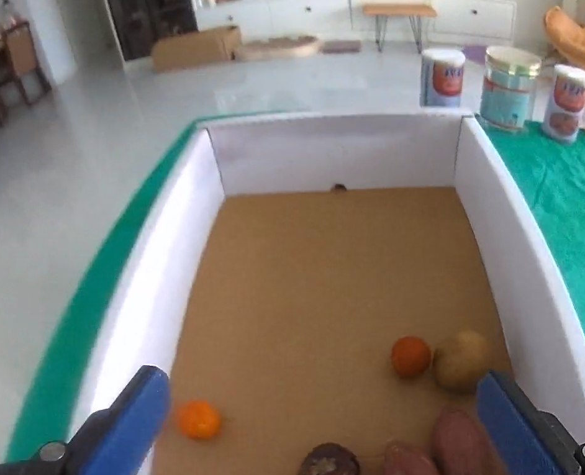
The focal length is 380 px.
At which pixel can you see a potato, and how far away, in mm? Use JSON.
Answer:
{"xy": [461, 359], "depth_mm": 245}

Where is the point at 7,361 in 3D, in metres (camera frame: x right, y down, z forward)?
(-1.118, 0.448, 1.122)

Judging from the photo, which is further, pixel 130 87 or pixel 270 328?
pixel 130 87

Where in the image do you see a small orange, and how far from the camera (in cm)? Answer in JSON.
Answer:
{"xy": [199, 420], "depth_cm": 25.6}

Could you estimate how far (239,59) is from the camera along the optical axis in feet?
8.407

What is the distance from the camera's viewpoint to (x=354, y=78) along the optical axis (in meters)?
2.087

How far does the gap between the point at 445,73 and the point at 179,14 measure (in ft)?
9.668

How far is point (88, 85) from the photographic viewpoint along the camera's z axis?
306.5cm

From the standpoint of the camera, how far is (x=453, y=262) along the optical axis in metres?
0.348

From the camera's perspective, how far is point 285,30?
101.46 inches

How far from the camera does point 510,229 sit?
0.274 metres

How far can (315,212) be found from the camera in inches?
16.75

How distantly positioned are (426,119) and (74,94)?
361.1 cm

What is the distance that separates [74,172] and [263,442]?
2.145 meters

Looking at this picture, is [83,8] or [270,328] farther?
[83,8]

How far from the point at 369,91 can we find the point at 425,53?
1.569 m

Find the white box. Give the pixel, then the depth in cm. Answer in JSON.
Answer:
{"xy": [531, 236], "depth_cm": 24.1}

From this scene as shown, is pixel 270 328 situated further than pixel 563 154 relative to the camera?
No

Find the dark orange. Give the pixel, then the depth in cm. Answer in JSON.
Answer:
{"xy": [412, 357], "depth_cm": 26.7}

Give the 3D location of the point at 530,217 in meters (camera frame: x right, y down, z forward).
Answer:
(0.181, -0.018, 0.252)

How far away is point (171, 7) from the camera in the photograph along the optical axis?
2623mm
